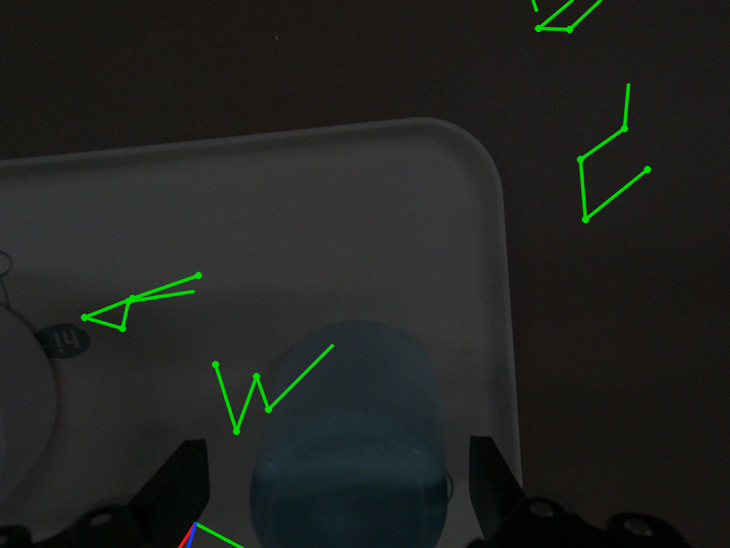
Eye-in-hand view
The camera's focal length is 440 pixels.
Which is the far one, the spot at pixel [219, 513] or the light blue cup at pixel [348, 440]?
the spot at pixel [219, 513]

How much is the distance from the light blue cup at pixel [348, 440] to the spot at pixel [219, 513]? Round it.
13 centimeters

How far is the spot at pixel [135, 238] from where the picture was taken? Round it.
19 centimeters

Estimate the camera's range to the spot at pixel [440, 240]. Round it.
19 centimeters

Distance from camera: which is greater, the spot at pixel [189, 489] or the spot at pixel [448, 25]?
the spot at pixel [448, 25]

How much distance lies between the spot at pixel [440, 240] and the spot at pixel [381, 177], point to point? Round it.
4 centimeters

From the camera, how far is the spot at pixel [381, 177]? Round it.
19 centimeters

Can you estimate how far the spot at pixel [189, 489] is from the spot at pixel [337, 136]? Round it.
14 centimeters

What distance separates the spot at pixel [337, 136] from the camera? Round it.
19 centimeters

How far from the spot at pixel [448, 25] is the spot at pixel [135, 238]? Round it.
16 centimeters

